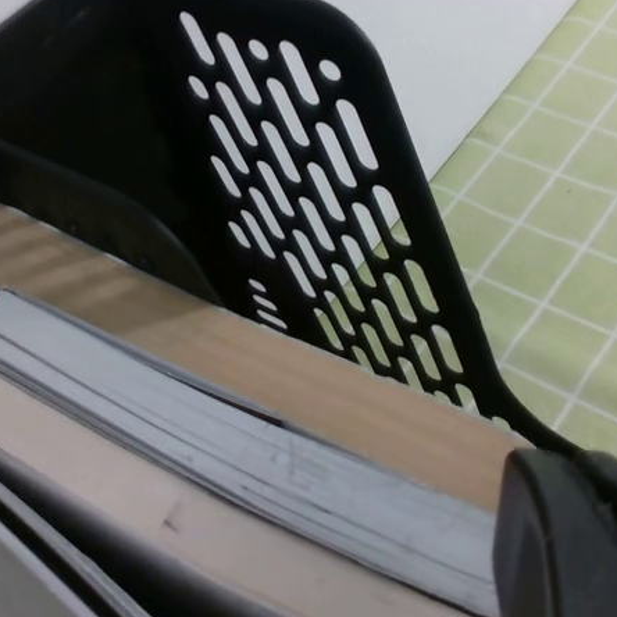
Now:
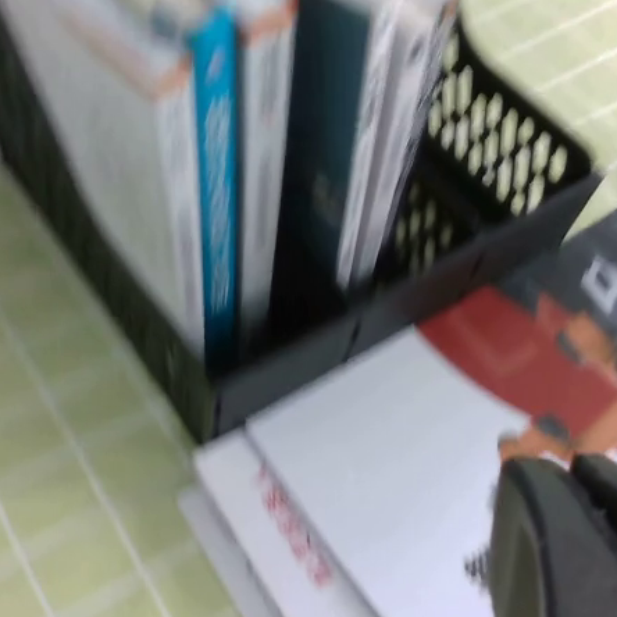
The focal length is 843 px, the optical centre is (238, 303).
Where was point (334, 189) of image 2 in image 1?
out of view
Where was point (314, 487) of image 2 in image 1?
out of view
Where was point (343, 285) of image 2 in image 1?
out of view
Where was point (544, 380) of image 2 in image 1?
out of view
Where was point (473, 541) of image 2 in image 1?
out of view
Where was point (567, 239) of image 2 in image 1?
out of view
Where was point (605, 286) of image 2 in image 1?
out of view
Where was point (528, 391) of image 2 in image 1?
out of view
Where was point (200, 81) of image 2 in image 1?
out of view
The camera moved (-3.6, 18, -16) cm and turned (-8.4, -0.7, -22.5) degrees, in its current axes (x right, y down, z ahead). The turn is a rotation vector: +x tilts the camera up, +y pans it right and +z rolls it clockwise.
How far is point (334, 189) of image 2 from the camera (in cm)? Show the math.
In image 1: out of view, so can't triangulate
Depth ≈ 37.5 cm
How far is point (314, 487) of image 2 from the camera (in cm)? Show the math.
In image 1: out of view, so can't triangulate
Depth ≈ 43.2 cm
